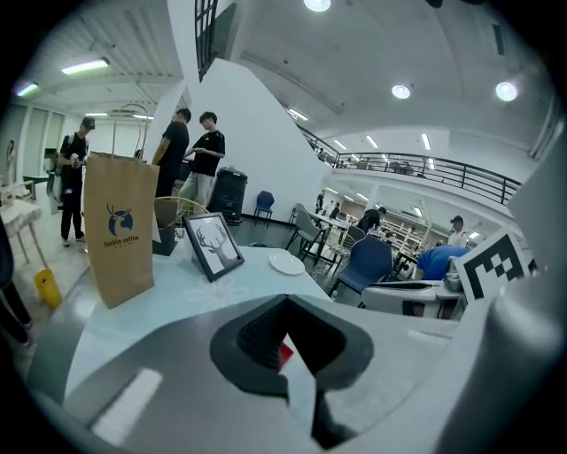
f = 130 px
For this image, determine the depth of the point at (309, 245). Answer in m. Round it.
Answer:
1.8 metres
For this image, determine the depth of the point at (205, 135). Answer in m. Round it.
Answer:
1.5 metres
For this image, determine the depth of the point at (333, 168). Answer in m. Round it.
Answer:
4.9 metres
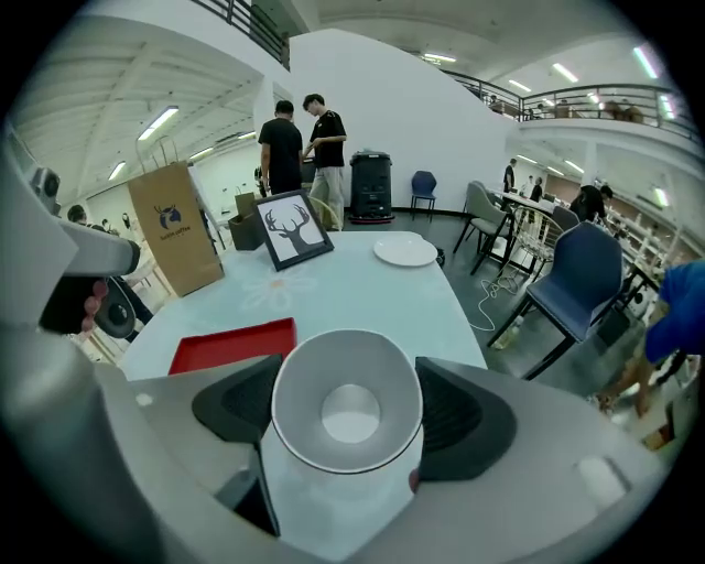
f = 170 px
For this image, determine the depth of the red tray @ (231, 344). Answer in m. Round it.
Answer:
0.2 metres
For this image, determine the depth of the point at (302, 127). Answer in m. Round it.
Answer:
2.1 metres
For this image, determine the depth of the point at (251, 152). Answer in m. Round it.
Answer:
3.3 metres
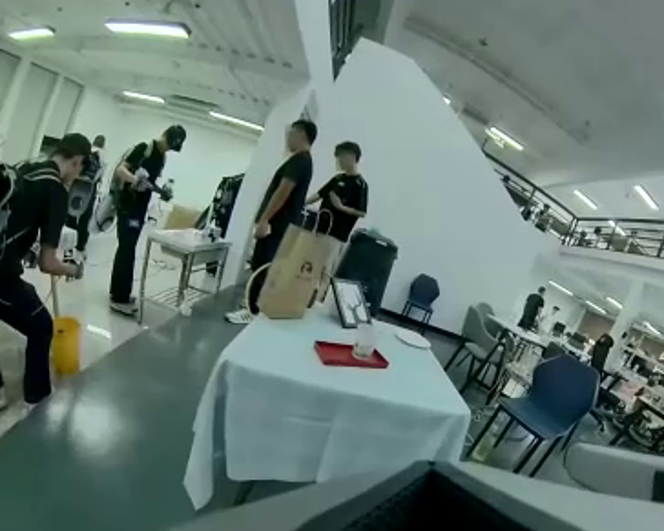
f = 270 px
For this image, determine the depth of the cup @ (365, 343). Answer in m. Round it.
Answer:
0.7 metres
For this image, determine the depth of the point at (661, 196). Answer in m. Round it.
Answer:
2.4 metres
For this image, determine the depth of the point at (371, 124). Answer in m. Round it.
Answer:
3.6 metres
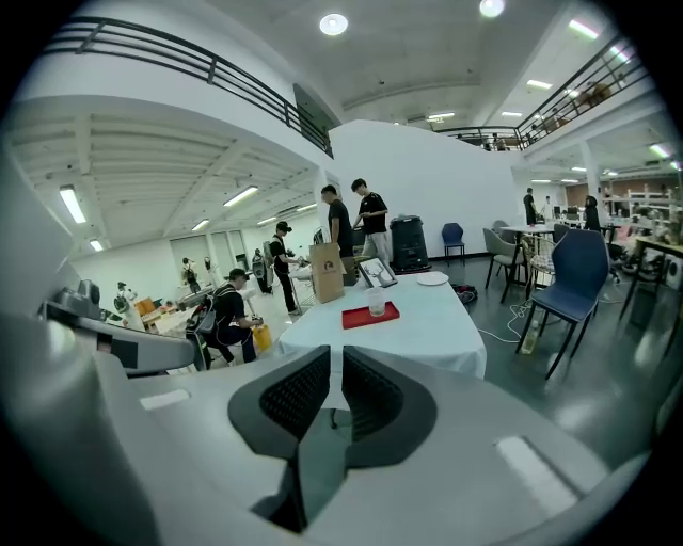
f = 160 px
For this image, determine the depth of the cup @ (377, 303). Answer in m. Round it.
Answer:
0.5 metres
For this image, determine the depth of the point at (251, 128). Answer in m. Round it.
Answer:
1.4 metres
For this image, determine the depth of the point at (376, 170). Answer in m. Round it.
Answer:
3.1 metres
